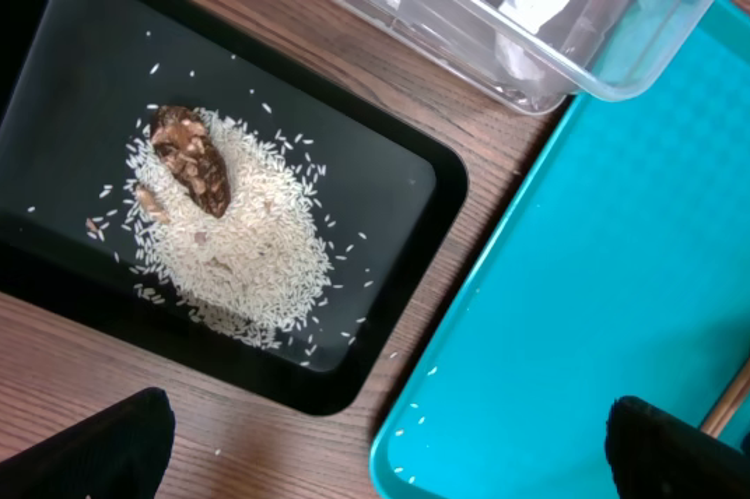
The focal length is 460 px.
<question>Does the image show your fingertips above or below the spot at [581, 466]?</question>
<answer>above</answer>
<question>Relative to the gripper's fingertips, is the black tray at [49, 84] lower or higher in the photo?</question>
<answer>higher</answer>
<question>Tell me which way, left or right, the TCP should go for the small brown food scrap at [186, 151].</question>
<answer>left</answer>
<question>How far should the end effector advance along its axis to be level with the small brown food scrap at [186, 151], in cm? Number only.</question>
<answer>18.3</answer>
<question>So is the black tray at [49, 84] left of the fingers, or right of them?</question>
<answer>left</answer>
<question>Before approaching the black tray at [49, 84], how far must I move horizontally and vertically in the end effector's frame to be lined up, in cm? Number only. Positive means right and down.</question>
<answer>[-19.7, -4.5]</answer>
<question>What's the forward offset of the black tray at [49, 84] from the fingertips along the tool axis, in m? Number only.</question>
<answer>0.204</answer>
